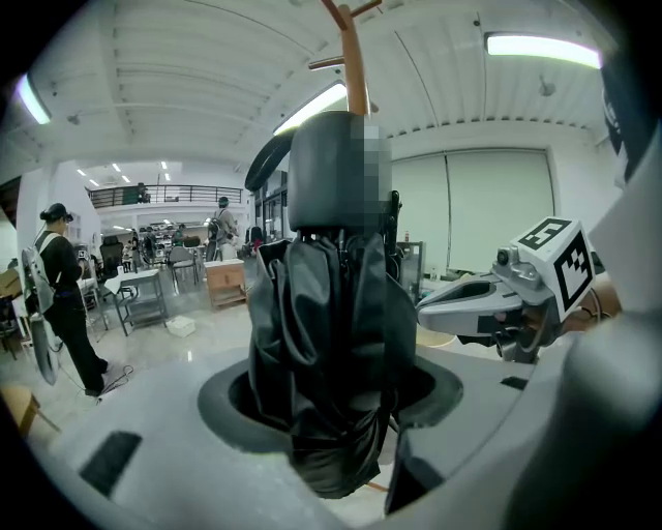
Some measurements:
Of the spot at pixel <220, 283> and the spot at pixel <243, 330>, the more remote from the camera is the spot at pixel <220, 283>.
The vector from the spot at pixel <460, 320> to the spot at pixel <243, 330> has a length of 7.2 feet.
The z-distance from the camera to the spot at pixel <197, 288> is 7.9 feet.
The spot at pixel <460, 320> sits 0.4 feet from the camera.
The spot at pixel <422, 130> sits 6.3 feet from the camera.
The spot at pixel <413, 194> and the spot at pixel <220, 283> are 11.9 feet apart.
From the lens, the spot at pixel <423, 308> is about 0.5 feet away.
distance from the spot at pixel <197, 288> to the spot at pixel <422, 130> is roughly 16.1 feet
